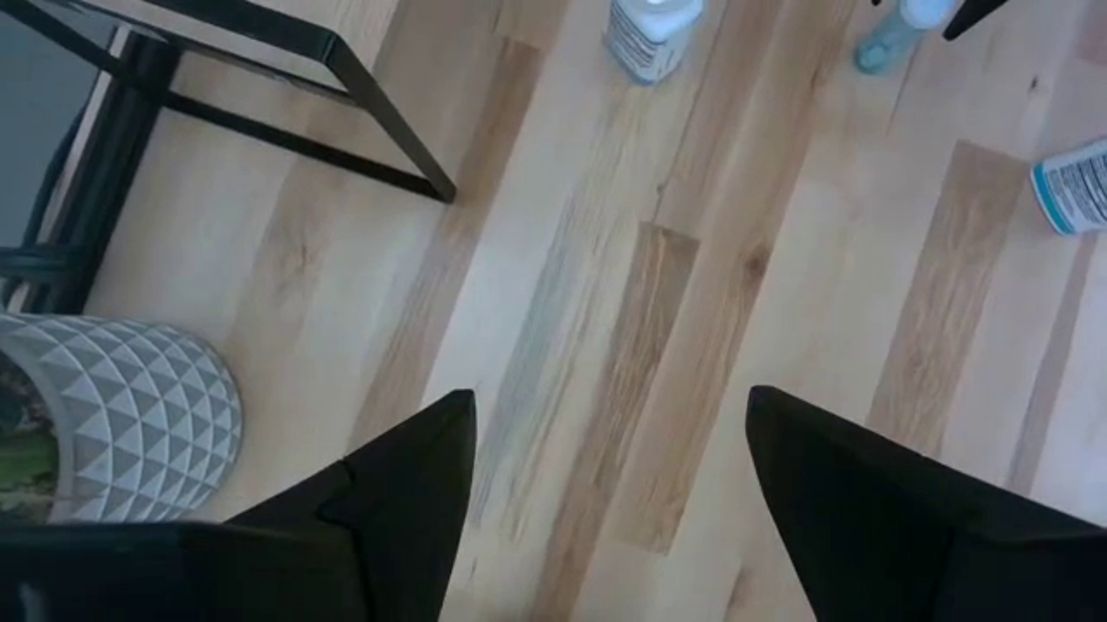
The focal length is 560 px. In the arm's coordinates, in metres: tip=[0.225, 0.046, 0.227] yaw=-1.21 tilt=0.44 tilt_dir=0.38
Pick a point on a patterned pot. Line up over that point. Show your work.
Patterned pot: at (104, 415)
Where the gripper would land: (581, 384)
Gap right in the image: about -0.212 m
Gap up in the image: about -0.011 m
Image right, in the arm's axes = (cos(yaw), sin(yaw)) = (cos(-1.21), sin(-1.21)) = (0.353, -0.936)
Image up, in the arm's axes = (-sin(yaw), cos(yaw)) = (0.936, 0.353)
Move = gap right * image right + gap up * image up = -0.212 * (0.353, -0.936) + (-0.011) * (0.936, 0.353) = (-0.085, 0.195) m
Goal = tip + move = (0.225, 0.046) + (-0.085, 0.195) = (0.140, 0.241) m
Distance to move = sqrt((-0.085)^2 + 0.195^2) = 0.213 m
Lined up already (within 0.02 m)? 0.213 >= 0.02, so no
